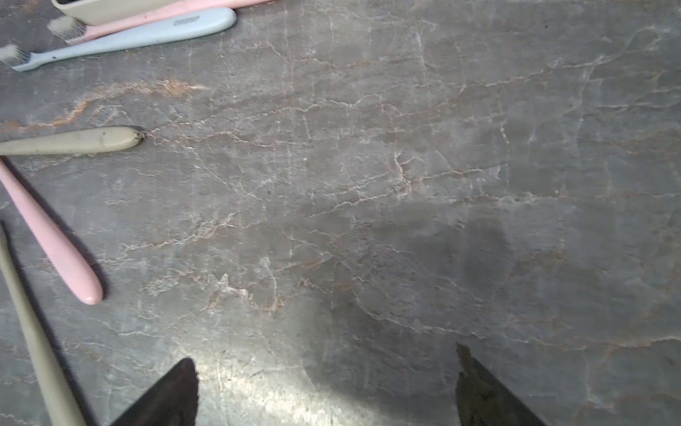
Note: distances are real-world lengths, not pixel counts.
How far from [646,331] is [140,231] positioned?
10.09 inches

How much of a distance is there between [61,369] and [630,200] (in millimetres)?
310

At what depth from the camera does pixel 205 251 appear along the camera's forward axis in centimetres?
16.8

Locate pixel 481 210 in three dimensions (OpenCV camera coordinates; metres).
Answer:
(0.068, -0.001, 0.150)

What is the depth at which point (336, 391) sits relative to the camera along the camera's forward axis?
146 mm

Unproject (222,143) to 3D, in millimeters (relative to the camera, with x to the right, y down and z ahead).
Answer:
(-72, -39, 178)

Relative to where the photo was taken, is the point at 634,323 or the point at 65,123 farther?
the point at 65,123

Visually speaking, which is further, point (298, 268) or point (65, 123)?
point (65, 123)

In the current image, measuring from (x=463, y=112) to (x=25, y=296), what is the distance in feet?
0.92

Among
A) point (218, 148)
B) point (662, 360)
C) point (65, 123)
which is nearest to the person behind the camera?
point (662, 360)

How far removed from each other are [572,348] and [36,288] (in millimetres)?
299

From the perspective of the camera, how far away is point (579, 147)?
14.8 cm

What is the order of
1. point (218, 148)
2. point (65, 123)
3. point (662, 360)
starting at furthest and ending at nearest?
point (65, 123), point (218, 148), point (662, 360)

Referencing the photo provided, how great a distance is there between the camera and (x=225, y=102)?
18.2 centimetres

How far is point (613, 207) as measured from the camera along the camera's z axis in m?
0.14

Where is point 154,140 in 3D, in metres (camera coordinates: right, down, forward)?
(-0.120, -0.044, 0.186)

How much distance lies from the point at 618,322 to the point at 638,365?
1.6 cm

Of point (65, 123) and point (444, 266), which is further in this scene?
point (65, 123)

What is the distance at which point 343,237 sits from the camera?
6.21 inches

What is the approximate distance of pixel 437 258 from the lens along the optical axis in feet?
0.49

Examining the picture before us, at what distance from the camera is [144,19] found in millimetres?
196

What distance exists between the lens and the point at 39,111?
0.21m
